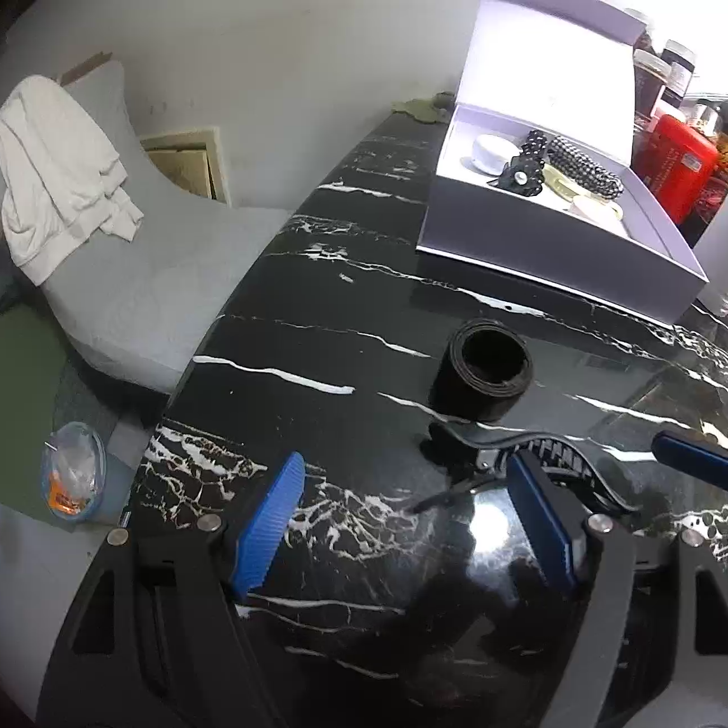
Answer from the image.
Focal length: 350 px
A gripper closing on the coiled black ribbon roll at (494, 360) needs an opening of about 0.04 m.
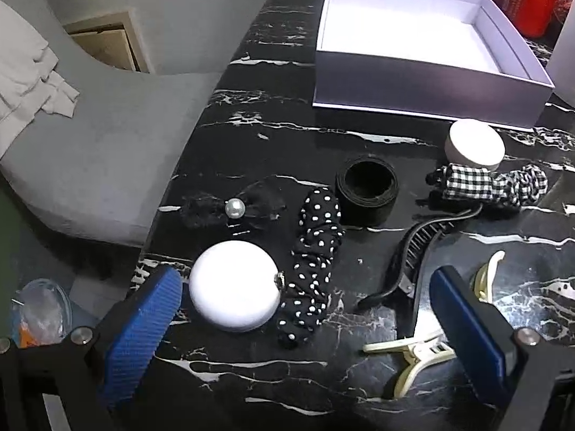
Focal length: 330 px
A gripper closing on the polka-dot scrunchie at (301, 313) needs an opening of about 0.02 m.
